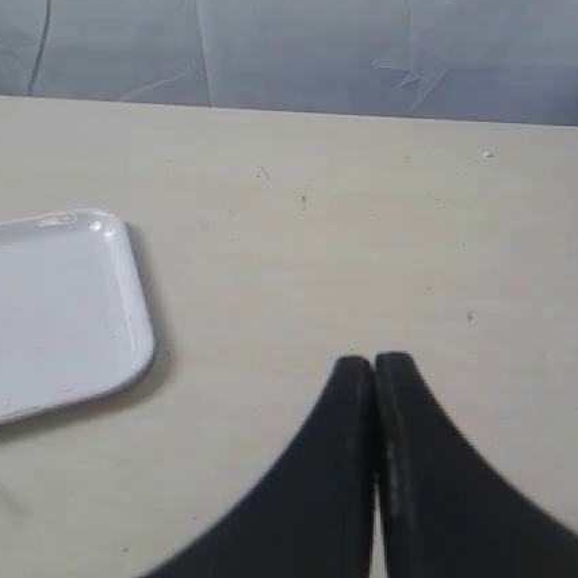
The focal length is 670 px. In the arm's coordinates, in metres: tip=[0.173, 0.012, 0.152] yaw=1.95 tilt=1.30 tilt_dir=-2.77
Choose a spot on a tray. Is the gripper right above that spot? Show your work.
Tray: at (73, 321)
Going straight down, the gripper lands: below the picture
Offset right in the picture ≈ -0.163 m
Offset up in the picture ≈ 0.217 m
Picture right, in the arm's axes = (cos(yaw), sin(yaw)) = (cos(1.95), sin(1.95)) = (-0.370, 0.929)
Picture up, in the arm's axes = (-sin(yaw), cos(yaw)) = (-0.929, -0.370)
Move = offset right * picture right + offset up * picture up = -0.163 * (-0.370, 0.929) + 0.217 * (-0.929, -0.370) = (-0.141, -0.232) m
Goal = tip + move = (0.173, 0.012) + (-0.141, -0.232) = (0.032, -0.220) m
Length of the move = sqrt((-0.141)^2 + (-0.232)^2) = 0.271 m
Lined up (within 0.02 m)? 0.271 >= 0.02, so no
